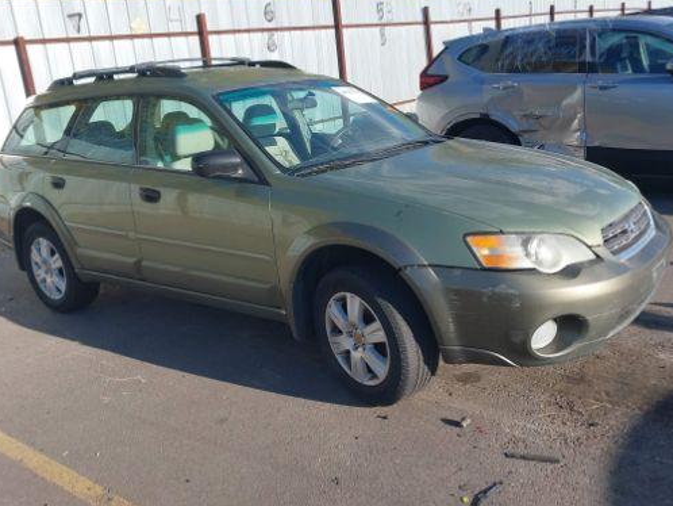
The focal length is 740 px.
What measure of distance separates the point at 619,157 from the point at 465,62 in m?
1.88

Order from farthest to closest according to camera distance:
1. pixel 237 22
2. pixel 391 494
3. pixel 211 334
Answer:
pixel 237 22
pixel 211 334
pixel 391 494

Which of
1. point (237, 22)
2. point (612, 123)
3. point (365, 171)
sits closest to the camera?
point (365, 171)

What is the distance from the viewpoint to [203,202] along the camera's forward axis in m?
4.14

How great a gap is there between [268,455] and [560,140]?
16.2 feet

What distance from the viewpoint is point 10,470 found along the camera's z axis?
3453 mm

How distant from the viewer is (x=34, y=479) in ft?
11.0

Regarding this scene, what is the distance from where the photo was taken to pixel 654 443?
3201mm

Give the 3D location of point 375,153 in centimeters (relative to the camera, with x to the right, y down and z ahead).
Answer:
(22, -57, 425)

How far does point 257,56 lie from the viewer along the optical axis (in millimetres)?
11394

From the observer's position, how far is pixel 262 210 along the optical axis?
3.86m

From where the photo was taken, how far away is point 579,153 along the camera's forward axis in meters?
7.03

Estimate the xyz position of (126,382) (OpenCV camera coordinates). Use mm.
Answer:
(-1217, 747, 4259)

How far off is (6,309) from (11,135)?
136 centimetres

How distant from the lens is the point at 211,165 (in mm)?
3861

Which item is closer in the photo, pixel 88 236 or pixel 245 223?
pixel 245 223

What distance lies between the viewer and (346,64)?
510 inches

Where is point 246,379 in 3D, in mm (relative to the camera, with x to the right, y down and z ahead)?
(-505, 710, 4149)

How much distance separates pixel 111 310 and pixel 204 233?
170 centimetres

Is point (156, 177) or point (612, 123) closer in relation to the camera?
point (156, 177)

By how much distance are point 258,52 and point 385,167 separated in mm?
8050

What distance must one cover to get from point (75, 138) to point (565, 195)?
3319 millimetres

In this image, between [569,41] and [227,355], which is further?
[569,41]
